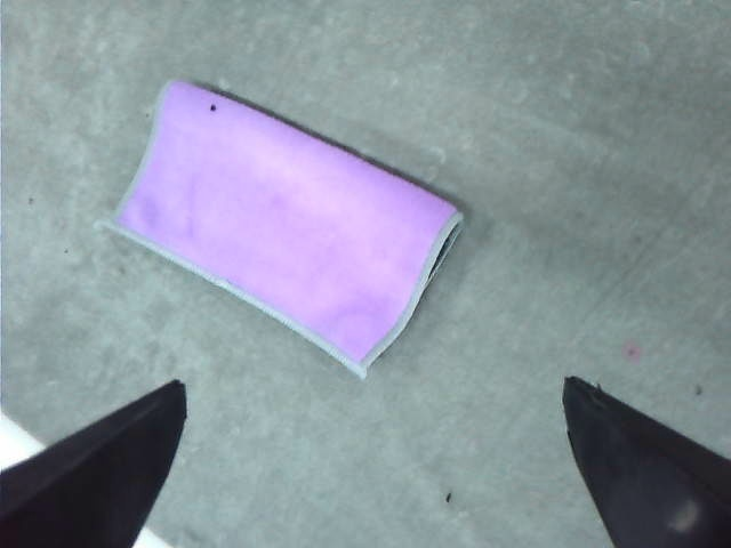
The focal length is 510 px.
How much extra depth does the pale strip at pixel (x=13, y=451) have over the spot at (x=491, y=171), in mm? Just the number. 66
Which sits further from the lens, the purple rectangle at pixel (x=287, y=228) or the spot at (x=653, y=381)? purple rectangle at pixel (x=287, y=228)
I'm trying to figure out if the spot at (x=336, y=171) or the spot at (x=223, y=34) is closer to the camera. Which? spot at (x=336, y=171)
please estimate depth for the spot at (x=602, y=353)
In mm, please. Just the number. 293
